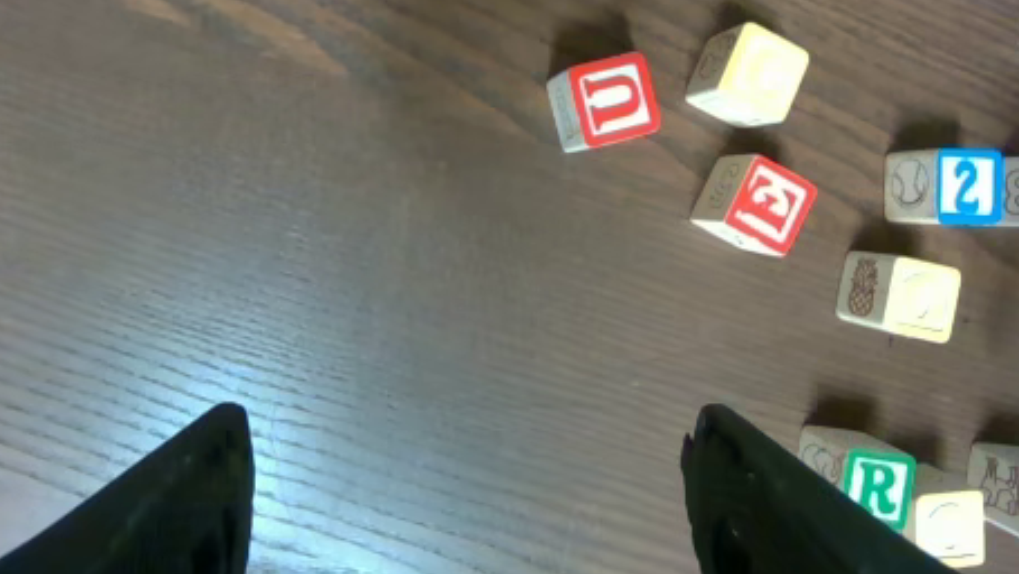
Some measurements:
Sweeping a vertical line from the image's left edge toward its right, would it reach the pale block located at (x=899, y=292) before the yellow-faced cube located at (x=744, y=84)?
No
If the image is covered over from the top downward, is the pale block located at (x=899, y=292) hidden before the yellow-faced cube located at (x=744, y=84)?
No
If the image were flipped so that up becomes down, which side of the pale block located at (x=899, y=292) would the yellow-faced cube located at (x=744, y=84) be on, right or left?
Left
In top-left-origin pixel coordinates, would checking whether the y of the yellow-faced cube located at (x=744, y=84) is below the y of the pale block located at (x=899, y=292) numerically return true?
Yes
